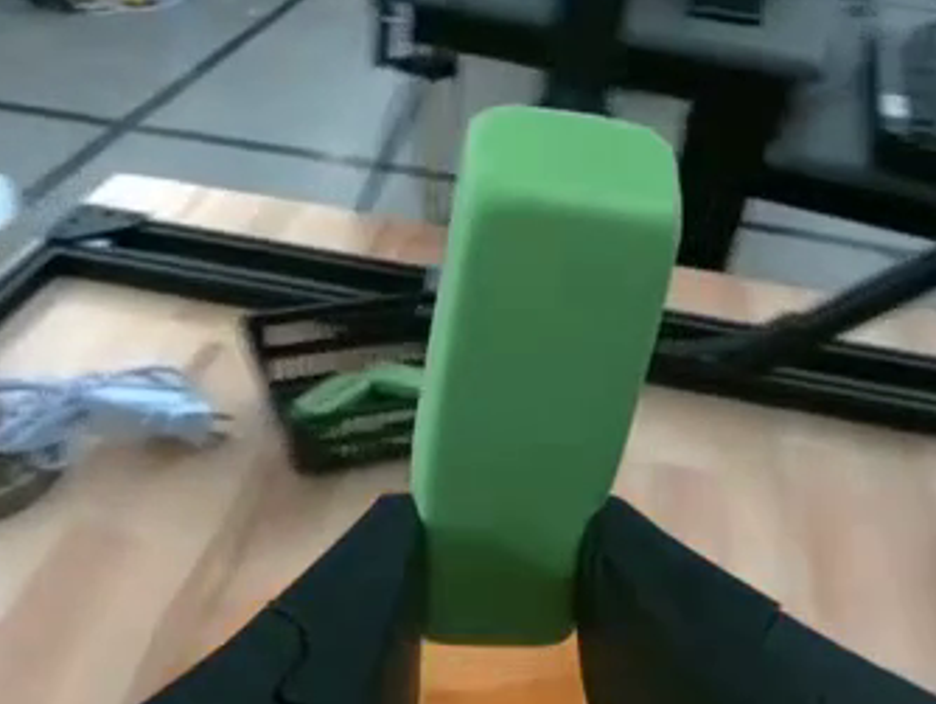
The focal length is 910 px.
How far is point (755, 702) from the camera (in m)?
0.061
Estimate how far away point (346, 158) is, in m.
2.991
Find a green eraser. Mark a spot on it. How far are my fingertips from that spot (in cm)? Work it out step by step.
Where the fingertips would meet: pixel (495, 532), depth ≈ 11.0 cm
Green eraser: pixel (561, 237), depth ≈ 8.7 cm
Forward = object depth - fingertip depth = 8.7 - 11.0 = -2.3 cm
Right of the fingertips ≈ 0.4 cm
Down from the fingertips ≈ -3.2 cm
Straight-line distance = √(forward² + right² + down²) = √((-2.3)² + 0.4² + (-3.2)²) = 4.0 cm
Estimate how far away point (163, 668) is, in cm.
42.0
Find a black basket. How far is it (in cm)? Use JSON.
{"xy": [320, 340], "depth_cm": 59.7}
